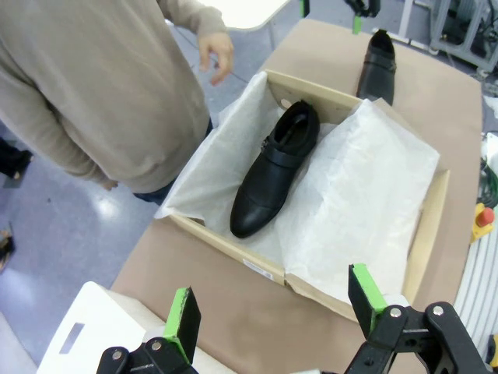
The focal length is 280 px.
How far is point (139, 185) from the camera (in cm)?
69.9
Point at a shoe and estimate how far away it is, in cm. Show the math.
Location: (263, 190)
Endpoints: (238, 237), (310, 105)
Apparent span = √((310 − 238)² + (237 − 105)²) = 150 px
Physical span ≈ 27.2 cm
Depth = focal length × physical span / apparent span = 280 × 27.2 / 150 = 50.8 cm
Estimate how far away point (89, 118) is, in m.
0.469
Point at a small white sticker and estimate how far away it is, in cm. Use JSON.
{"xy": [257, 268], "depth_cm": 40.0}
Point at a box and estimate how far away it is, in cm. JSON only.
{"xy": [332, 104], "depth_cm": 50.4}
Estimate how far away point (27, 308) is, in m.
1.522
